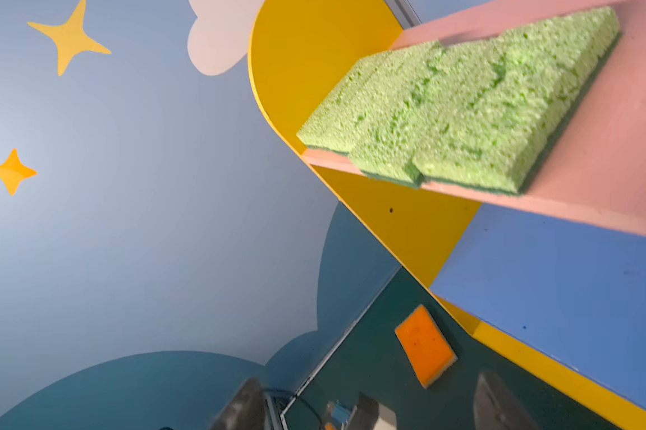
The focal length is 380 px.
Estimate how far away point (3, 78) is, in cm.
54.5
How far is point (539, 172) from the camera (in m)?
0.19
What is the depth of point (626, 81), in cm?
18.8
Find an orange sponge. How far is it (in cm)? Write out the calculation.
Pixel: (431, 354)
Endpoints: (406, 319), (441, 374)
Size in the image = sqrt((441 - 406)^2 + (374 - 319)^2) = 65 px
True size: about 11.1 cm
Depth = focal length * true size / size in the image = 380 * 11.1 / 65 = 64.9 cm
